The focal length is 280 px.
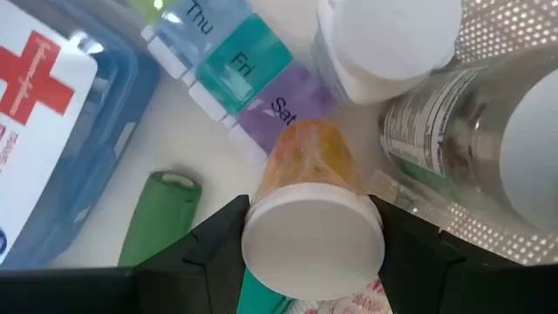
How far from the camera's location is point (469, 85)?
9.4 cm

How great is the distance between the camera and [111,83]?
5.81 inches

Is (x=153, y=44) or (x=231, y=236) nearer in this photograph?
(x=231, y=236)

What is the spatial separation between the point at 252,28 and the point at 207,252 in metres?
0.121

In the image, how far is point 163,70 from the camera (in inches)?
6.51

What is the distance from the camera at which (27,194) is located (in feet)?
0.472

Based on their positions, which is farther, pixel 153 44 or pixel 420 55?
pixel 153 44

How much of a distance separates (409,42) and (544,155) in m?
0.051

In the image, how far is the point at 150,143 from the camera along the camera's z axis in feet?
0.569

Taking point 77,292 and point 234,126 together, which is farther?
point 234,126

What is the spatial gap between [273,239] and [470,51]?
16.3 cm

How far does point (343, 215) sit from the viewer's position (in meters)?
0.078

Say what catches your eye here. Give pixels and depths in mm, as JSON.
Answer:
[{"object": "rainbow pill organiser", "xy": [236, 64], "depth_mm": 150}, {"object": "red-cross pack", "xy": [44, 97], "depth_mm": 136}, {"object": "green tube", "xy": [158, 221], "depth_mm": 169}]

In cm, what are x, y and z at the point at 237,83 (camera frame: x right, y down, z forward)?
(-2.5, -4.1, 15.1)

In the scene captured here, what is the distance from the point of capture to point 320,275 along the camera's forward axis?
85 millimetres

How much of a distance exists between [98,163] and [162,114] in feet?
0.159

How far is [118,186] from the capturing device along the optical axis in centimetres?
17.9

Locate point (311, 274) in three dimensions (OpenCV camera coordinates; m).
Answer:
(0.008, 0.035, 0.085)
